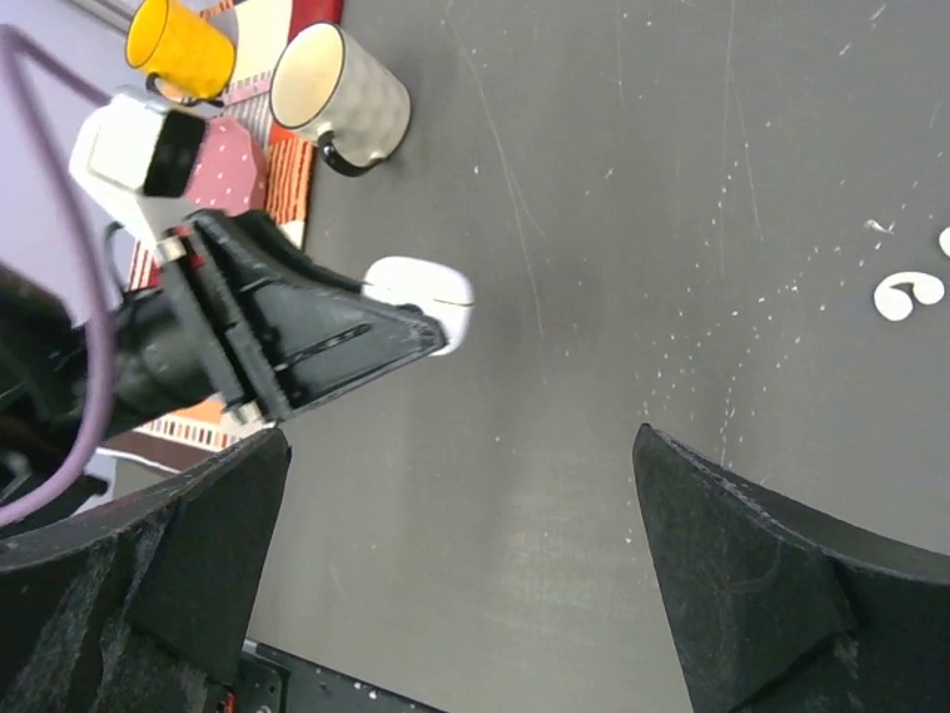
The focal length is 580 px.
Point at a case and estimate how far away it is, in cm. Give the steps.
Location: (429, 294)
Edge pixels: (383, 258), (466, 332)
Span in the image = √((466 - 383)² + (332 - 258)²) = 111 px
Physical span ≈ 5.4 cm
Depth = focal length · physical span / span in the image = 580 · 5.4 / 111 = 28.2 cm
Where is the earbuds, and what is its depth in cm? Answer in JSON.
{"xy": [906, 294], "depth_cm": 28.6}
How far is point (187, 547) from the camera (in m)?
0.10
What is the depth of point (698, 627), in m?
0.11
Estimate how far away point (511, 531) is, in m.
0.40
